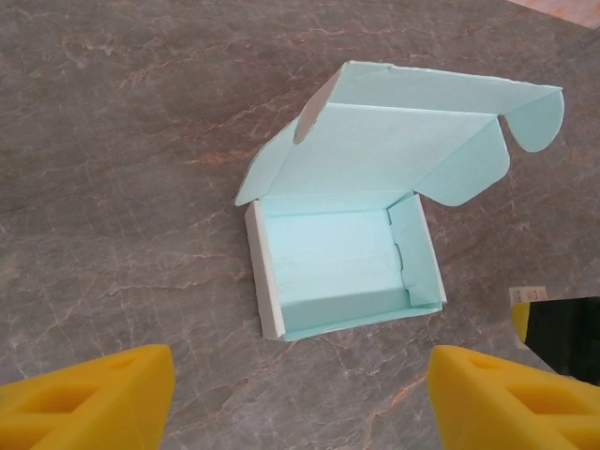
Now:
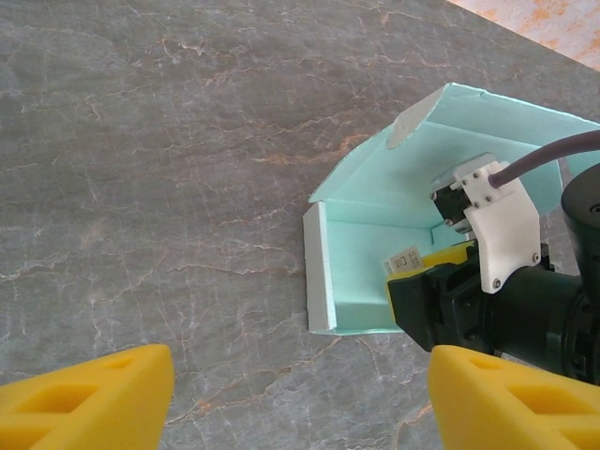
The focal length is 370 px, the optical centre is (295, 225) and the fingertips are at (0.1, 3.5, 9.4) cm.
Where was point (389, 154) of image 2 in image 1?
[304, 145]
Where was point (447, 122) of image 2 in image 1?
[364, 101]
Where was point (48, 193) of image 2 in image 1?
out of view
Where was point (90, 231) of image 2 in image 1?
[2, 268]
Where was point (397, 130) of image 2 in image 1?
[304, 121]
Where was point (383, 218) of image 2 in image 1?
[332, 206]
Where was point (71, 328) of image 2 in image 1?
out of view
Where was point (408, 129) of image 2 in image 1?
[311, 120]
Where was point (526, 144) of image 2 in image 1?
[460, 114]
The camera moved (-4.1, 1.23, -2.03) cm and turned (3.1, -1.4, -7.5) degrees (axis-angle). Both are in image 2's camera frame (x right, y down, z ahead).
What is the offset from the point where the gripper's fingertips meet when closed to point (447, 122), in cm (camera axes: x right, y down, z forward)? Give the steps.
Match in image 1: (364, 101)
Lens distortion: small
With the camera's turn undone = (364, 101) rotated by (-3.1, 1.4, 7.5) degrees = (386, 133)
Shift in x = 386 - 447 = -61 px
Pixels from centre = 386 - 295 = 91 px
Depth = (focal length × move right - pixels from centre × move ahead) / shift = (370 × (-4.1) - 91 × (-2.03)) / (-61) = (-1517 - (-184.73)) / (-61) = -1332.27 / (-61) = 21.8 cm
Right of the camera = (x - centre x) × depth / focal length = (447 - 295) × 21.8 / 370 = 9.0 cm
Down from the camera = (y - centre y) × depth / focal length = (122 - 225) × 21.8 / 370 = -6.1 cm
From the fingertips = (right, down, depth) - fingertips = (9.0, -6.1, 21.8) - (0.1, 3.5, 9.4) = (8.9, -9.6, 12.4) cm
Is that point where the fingertips would close? no
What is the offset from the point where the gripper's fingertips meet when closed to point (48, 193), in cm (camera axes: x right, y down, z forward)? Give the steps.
Match in image 1: out of view, so can't triangulate
Depth ≈ 25.8 cm
Right of the camera ≈ -17.5 cm
Down from the camera ≈ -2.3 cm
From the fingertips = (right, down, depth) - fingertips = (-17.5, -2.3, 25.8) - (0.1, 3.5, 9.4) = (-17.6, -5.8, 16.4) cm
Is that point where the fingertips would close? no
